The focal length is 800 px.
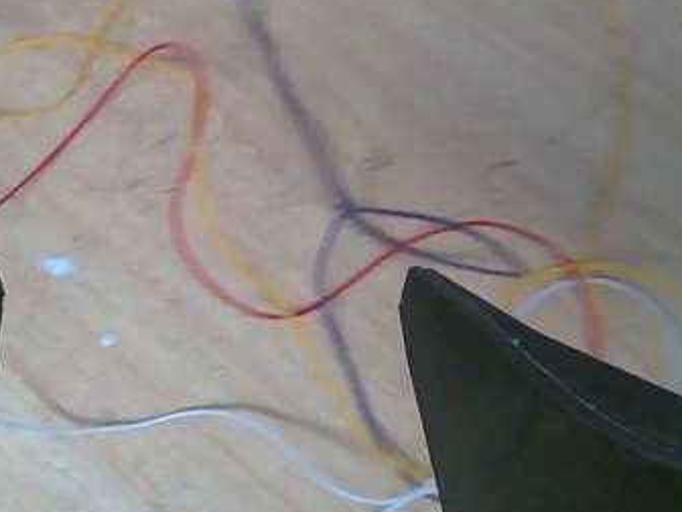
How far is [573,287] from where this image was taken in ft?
0.98

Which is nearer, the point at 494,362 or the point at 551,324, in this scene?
the point at 494,362

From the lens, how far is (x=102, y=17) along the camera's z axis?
0.31 m

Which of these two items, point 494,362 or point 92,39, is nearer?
point 494,362

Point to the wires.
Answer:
(92, 59)

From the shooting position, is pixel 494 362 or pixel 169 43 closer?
pixel 494 362

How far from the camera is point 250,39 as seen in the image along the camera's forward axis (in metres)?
0.31

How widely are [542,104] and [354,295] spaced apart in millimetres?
99

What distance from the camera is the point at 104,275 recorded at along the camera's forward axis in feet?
0.99

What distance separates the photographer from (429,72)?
305 mm

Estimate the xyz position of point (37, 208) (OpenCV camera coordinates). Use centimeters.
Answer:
(-12.1, -1.9, 30.5)

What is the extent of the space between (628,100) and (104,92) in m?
0.20

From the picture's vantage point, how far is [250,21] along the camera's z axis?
0.31 meters

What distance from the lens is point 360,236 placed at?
0.30 metres

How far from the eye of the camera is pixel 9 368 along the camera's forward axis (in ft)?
0.99

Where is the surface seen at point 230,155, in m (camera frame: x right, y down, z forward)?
(-0.043, -0.039, 0.305)

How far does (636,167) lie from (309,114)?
11.9cm
